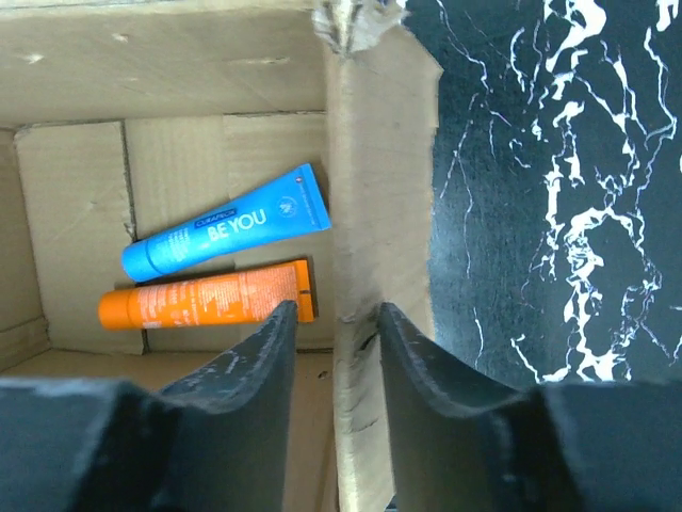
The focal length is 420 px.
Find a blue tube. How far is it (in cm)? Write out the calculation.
Pixel: (282, 210)
Edge pixels: (123, 264), (320, 195)
Size in the image = √((320 - 123)² + (264 - 195)²) = 209 px
Physical size ≈ 14.9 cm
Depth = focal length · physical size / size in the image = 420 · 14.9 / 209 = 29.9 cm
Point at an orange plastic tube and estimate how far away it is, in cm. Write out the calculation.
Pixel: (240, 298)
Edge pixels: (99, 317), (310, 290)
Size in the image = √((310 - 99)² + (317 - 290)²) = 213 px
Physical size ≈ 15.7 cm
Depth = focal length · physical size / size in the image = 420 · 15.7 / 213 = 31.0 cm
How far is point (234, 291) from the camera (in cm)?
28.6
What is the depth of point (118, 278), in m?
0.314
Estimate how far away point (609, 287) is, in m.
0.307
